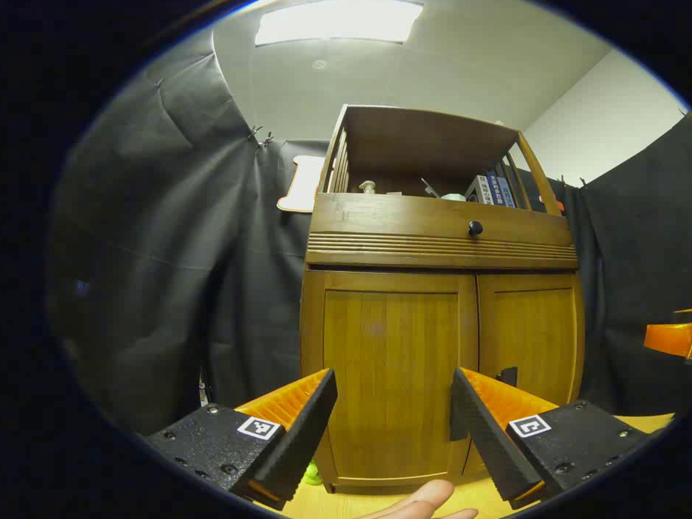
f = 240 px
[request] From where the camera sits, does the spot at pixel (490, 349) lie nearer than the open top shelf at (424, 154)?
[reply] Yes
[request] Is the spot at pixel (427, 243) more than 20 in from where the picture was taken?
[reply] No
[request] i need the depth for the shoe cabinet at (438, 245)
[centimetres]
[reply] The camera is 32.3 cm from the shoe cabinet at (438, 245).
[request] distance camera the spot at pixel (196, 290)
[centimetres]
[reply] Looks like 46.2 cm.
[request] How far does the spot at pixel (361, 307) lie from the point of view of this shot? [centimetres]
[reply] The camera is 30.2 cm from the spot at pixel (361, 307).
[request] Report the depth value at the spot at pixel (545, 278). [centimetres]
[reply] Looks like 29.9 cm.
